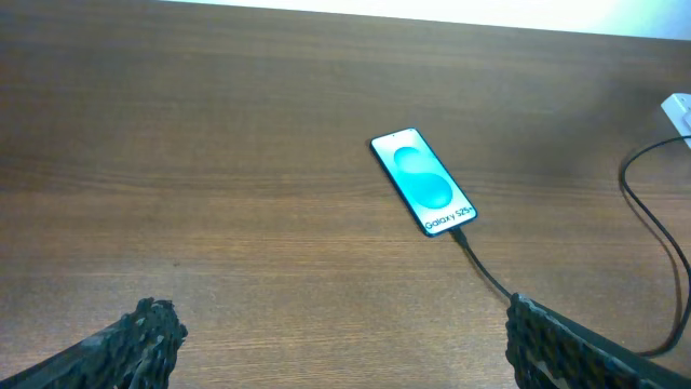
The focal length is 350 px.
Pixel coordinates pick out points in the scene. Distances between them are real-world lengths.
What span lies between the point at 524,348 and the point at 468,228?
13.88 inches

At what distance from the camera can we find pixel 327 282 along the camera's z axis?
1.211 feet

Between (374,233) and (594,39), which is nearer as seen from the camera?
(374,233)

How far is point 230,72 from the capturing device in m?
0.533

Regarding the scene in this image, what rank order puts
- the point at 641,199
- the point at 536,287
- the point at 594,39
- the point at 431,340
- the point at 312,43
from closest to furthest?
the point at 431,340 < the point at 536,287 < the point at 641,199 < the point at 312,43 < the point at 594,39

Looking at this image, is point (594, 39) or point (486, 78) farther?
point (594, 39)

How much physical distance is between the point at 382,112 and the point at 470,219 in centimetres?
20.3

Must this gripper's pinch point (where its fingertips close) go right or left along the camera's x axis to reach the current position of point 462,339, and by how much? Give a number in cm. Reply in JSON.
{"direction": "right", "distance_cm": 11.8}

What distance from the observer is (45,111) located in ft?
1.482

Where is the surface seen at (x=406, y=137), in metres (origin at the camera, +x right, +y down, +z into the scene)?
(0.084, -0.080, 0.487)

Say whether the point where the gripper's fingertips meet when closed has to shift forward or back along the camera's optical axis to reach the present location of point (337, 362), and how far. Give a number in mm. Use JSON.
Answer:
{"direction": "forward", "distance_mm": 232}

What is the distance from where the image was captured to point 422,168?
0.461 meters

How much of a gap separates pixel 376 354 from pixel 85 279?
29.5 centimetres

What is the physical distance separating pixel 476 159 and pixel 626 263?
21.8 centimetres

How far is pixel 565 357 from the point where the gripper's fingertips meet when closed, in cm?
5.2

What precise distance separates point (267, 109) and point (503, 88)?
39.3 centimetres

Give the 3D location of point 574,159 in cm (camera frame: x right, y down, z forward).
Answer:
(33.7, -5.3, 51.2)

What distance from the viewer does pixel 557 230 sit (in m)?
0.438

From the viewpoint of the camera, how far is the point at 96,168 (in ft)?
1.356

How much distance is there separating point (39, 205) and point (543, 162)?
634 millimetres

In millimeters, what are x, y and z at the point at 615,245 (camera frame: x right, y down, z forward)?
(338, 63, 435)

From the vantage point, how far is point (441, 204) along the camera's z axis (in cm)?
43.3

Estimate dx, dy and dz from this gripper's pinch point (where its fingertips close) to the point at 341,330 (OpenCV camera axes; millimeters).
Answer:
(-3, 99, 249)

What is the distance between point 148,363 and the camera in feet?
0.270

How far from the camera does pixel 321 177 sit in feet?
1.451

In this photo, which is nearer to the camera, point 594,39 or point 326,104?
point 326,104

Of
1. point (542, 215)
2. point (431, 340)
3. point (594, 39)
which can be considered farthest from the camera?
point (594, 39)
